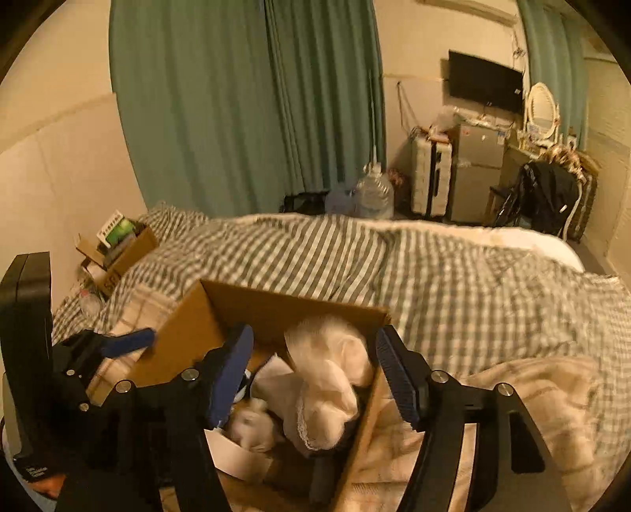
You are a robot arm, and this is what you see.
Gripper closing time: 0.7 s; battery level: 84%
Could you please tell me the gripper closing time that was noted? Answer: The gripper closing time noted is 0.7 s.
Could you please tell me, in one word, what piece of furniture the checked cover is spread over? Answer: Bed
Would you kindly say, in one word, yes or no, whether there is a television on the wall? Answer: Yes
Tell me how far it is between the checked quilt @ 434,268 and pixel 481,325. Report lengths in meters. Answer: 0.118
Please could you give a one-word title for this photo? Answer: Bedroom
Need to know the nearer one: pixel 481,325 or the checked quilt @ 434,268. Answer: pixel 481,325
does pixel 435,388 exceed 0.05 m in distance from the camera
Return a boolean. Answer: true
